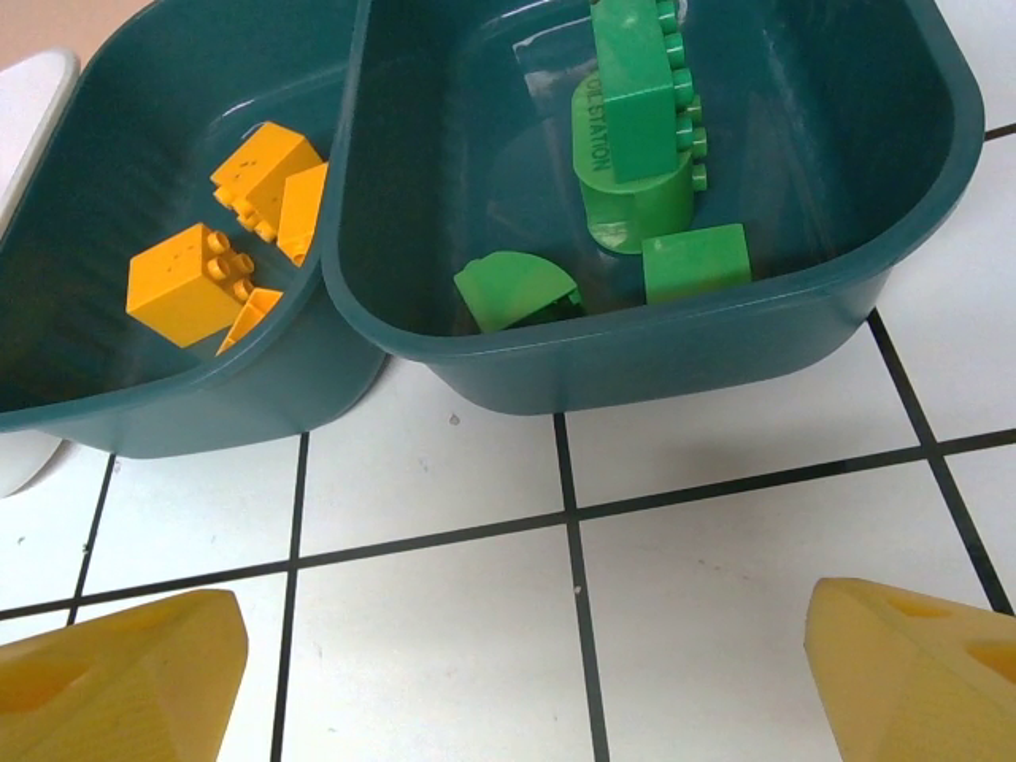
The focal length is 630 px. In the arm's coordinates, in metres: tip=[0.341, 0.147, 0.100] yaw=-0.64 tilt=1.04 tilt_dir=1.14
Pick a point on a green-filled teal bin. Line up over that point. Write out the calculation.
Green-filled teal bin: at (845, 111)
Spot straight below the gripper: (634, 682)
Gap right in the image ≈ 0.090 m
Gap up in the image ≈ 0.155 m
Image right, in the arm's axes = (cos(yaw), sin(yaw)) = (cos(-0.64), sin(-0.64)) = (0.802, -0.597)
Image up, in the arm's axes = (-sin(yaw), cos(yaw)) = (0.597, 0.802)
Move = gap right × image right + gap up × image up = 0.090 × (0.802, -0.597) + 0.155 × (0.597, 0.802) = (0.165, 0.071) m
Goal = tip + move = (0.341, 0.147) + (0.165, 0.071) = (0.506, 0.218) m
Distance to move = √(0.165² + 0.071²) = 0.180 m
Lined up before the move (within 0.02 m)? 0.180 ≥ 0.02, so no
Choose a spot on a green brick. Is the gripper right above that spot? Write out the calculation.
Green brick: at (707, 261)
Spot straight below the gripper: (634, 682)
Gap right in the image ≈ 0.040 m
Gap up in the image ≈ 0.115 m
Image right, in the arm's axes = (cos(yaw), sin(yaw)) = (cos(-0.64), sin(-0.64)) = (0.802, -0.597)
Image up, in the arm's axes = (-sin(yaw), cos(yaw)) = (0.597, 0.802)
Move = gap right × image right + gap up × image up = 0.040 × (0.802, -0.597) + 0.115 × (0.597, 0.802) = (0.101, 0.068) m
Goal = tip + move = (0.341, 0.147) + (0.101, 0.068) = (0.442, 0.215) m
Distance to move = √(0.101² + 0.068²) = 0.122 m
Lined up (within 0.02 m)? 0.122 ≥ 0.02, so no
